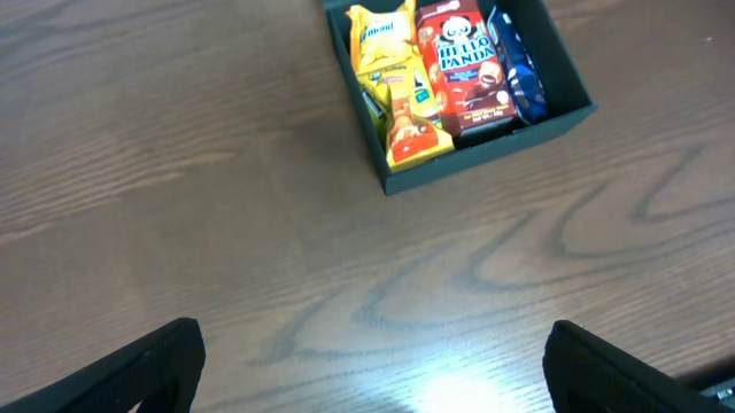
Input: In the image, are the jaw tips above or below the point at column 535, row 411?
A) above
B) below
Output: A)
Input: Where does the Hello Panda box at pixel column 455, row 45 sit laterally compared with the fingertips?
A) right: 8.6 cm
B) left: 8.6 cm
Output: A)
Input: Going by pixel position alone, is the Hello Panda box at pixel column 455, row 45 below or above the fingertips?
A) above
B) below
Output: A)
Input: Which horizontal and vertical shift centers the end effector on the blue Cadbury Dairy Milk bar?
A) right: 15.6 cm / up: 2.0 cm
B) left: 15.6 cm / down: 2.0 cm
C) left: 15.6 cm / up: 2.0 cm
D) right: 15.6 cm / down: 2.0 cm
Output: A)
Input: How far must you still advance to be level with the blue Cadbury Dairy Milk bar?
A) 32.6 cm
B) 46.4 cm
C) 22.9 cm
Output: A)
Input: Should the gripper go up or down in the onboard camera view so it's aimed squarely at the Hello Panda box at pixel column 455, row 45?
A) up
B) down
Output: A)
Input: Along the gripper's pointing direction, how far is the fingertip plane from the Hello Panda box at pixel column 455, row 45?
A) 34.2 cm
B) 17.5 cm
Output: A)
